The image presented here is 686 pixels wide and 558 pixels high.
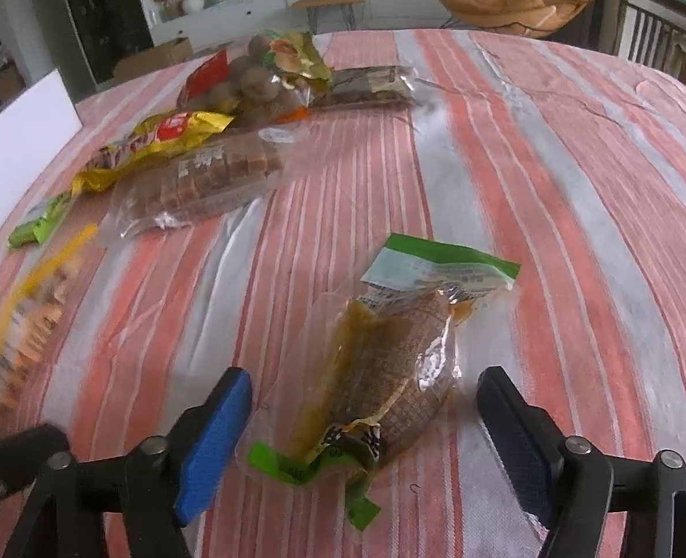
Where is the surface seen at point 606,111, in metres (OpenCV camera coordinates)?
(0.244, -0.158, 0.241)

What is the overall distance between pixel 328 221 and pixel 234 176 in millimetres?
61

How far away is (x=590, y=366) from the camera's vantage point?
11.4 centimetres

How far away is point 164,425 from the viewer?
0.120 metres

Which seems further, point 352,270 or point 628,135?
point 628,135

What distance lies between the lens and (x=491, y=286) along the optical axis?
0.142 metres

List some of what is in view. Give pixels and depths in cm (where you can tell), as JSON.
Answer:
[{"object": "round brown balls", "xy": [249, 86], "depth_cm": 21.7}, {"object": "counter", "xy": [597, 195], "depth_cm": 17.1}, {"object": "brown slices", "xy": [209, 179], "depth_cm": 18.4}, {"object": "green-topped vacuum pack", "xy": [394, 358], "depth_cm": 10.3}, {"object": "yellow-edged pouch", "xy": [29, 323]}]

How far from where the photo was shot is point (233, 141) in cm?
19.8

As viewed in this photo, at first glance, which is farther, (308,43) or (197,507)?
(308,43)

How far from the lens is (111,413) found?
124mm

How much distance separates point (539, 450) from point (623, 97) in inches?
16.00

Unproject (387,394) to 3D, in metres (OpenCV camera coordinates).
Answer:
(0.012, 0.032, 0.096)

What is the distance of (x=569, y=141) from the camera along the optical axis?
0.208 m

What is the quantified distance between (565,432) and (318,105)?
260 millimetres

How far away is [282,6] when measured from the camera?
2091 millimetres

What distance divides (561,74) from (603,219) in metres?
0.255

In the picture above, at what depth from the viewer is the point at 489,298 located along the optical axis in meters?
0.139

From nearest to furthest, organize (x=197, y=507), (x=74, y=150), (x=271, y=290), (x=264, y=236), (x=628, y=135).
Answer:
(x=197, y=507), (x=271, y=290), (x=264, y=236), (x=628, y=135), (x=74, y=150)
